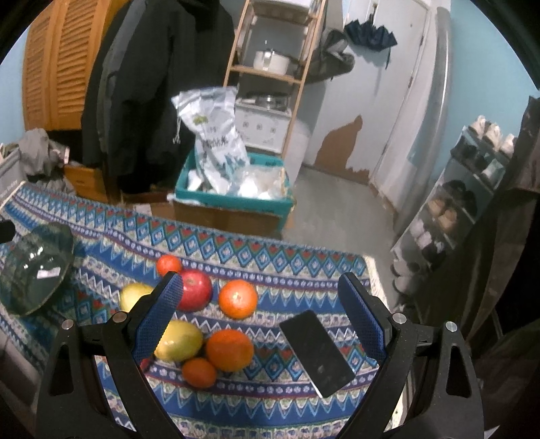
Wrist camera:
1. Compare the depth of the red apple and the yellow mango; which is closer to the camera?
Of the red apple and the yellow mango, the one in front from the camera's view is the yellow mango.
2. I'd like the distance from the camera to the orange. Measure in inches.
The distance between the lens and the orange is 11.7 inches.
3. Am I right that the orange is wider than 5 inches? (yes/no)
no
